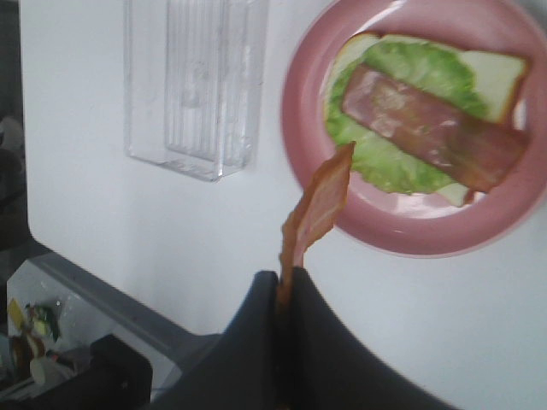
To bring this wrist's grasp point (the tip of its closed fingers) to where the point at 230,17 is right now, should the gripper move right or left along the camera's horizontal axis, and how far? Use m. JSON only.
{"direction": "left", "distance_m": 0.042}

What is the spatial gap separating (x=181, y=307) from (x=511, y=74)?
424mm

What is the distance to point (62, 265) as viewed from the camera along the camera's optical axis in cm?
123.3

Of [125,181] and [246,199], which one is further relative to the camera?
[125,181]

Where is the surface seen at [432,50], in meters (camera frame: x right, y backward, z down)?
(0.109, -0.295, -0.095)

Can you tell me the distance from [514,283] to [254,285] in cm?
27.7

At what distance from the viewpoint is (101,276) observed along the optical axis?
610 millimetres

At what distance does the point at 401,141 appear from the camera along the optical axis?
1.020 ft

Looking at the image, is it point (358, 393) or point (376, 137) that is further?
point (376, 137)

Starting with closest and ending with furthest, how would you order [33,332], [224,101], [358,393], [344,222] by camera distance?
1. [358,393]
2. [344,222]
3. [224,101]
4. [33,332]

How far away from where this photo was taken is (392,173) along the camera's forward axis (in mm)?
322

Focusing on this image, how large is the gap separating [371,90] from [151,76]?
0.280m

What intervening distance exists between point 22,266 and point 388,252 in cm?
121.1

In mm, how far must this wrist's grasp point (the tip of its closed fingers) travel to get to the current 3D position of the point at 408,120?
223

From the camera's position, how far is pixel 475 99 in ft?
0.932

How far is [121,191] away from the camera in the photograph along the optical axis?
1.823 feet

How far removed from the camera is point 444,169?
296 millimetres

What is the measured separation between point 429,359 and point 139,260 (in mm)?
366

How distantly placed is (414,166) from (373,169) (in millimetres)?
33

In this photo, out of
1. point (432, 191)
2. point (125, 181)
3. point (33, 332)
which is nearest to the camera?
point (432, 191)

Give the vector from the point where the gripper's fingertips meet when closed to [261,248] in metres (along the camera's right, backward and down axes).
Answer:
(-0.013, -0.320, 0.030)

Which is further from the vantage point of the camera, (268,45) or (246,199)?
(246,199)

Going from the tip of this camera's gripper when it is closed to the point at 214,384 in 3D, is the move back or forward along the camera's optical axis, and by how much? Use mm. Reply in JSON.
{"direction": "back", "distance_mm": 53}

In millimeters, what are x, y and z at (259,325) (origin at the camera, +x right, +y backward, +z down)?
(-3, -87, 28)

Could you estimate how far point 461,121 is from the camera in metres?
0.287

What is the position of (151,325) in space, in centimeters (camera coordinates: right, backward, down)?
(-30.0, -106.0, 33.8)

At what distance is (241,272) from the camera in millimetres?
461
